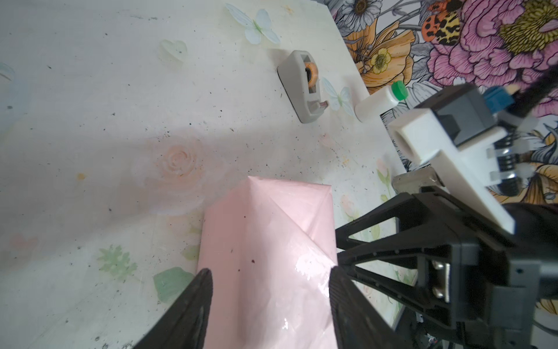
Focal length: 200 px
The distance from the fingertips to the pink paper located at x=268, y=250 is 29 millimetres.
